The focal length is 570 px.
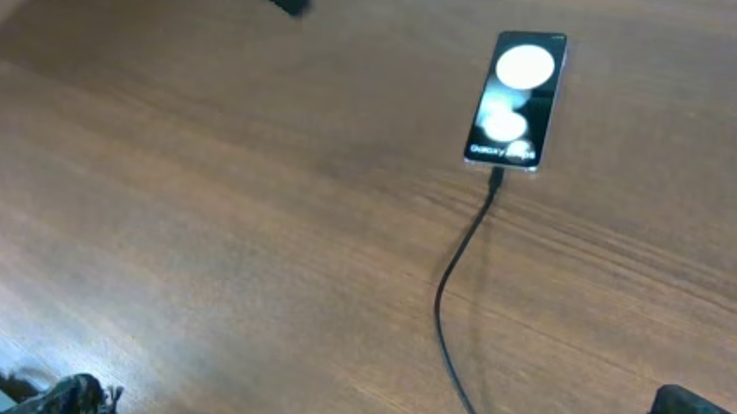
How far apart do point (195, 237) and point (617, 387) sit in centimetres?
40.3

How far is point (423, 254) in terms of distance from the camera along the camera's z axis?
0.49 meters

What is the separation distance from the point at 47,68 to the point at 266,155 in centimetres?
40.8

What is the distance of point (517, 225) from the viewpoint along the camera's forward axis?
48.6 cm

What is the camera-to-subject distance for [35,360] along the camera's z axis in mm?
546

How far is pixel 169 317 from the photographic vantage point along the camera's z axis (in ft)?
1.74

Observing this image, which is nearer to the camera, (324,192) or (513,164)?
(513,164)

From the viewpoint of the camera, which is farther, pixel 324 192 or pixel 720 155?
pixel 324 192

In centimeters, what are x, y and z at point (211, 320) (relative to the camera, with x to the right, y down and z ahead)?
(-14.3, 10.4, 51.8)

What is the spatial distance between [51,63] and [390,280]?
23.96 inches

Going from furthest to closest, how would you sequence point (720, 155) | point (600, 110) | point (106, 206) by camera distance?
point (106, 206)
point (600, 110)
point (720, 155)

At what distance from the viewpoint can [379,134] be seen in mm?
575

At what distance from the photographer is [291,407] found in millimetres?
459

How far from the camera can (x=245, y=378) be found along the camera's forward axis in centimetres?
48.1

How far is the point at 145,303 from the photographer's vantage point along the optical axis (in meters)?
0.55

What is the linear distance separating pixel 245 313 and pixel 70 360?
179mm

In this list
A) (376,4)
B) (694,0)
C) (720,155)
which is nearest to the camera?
(720,155)

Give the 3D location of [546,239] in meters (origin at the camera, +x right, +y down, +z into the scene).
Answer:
(0.150, 0.027, 0.472)

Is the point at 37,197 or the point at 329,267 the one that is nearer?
the point at 329,267

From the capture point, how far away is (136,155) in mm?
650

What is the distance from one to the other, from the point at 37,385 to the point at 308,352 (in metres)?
0.27

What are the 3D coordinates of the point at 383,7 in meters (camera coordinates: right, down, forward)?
(0.018, -0.237, 0.669)

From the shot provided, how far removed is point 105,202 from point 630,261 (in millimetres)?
533
